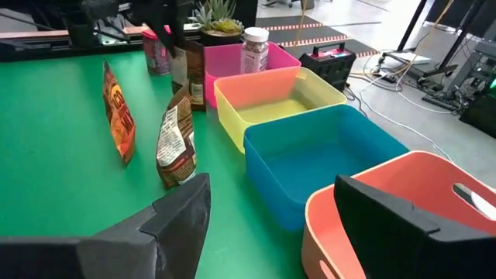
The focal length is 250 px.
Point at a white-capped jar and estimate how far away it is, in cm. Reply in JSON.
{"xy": [256, 45], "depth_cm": 46.1}
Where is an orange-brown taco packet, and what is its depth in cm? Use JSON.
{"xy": [122, 128], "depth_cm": 30.7}
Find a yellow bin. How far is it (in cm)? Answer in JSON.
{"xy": [266, 96], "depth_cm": 46.8}
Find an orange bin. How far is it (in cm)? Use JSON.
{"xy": [417, 177], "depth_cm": 30.3}
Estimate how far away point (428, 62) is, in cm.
271.1
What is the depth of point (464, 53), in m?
2.52
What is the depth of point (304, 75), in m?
0.47
